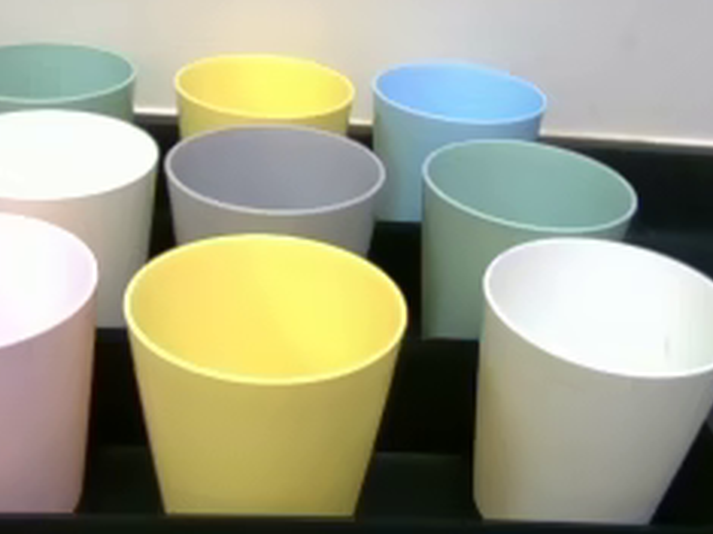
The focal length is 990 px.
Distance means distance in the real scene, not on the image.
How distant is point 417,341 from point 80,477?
0.380ft

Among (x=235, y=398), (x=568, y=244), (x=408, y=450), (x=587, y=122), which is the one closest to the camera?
(x=235, y=398)

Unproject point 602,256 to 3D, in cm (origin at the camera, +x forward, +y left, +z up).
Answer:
(30.0, -7.4, 0.3)

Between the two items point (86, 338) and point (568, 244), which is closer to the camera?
point (86, 338)

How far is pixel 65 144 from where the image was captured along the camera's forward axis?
355mm

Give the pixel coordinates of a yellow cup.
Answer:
(265, 368)

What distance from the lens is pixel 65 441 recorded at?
26.8 centimetres

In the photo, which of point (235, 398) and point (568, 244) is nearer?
point (235, 398)

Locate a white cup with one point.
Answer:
(611,371)

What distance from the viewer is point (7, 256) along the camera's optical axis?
28.1 cm

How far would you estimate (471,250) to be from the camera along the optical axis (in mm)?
324

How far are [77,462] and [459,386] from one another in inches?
5.00

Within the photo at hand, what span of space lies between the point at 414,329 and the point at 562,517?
11.3cm

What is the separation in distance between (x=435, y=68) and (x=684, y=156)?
140mm

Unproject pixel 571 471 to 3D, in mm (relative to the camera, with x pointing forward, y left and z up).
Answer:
(264, -59, -56)

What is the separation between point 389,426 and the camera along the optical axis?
0.34 metres

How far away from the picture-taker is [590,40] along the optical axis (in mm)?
475

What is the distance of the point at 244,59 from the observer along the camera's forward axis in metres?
0.43

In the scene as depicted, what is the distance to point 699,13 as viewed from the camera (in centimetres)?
47.4
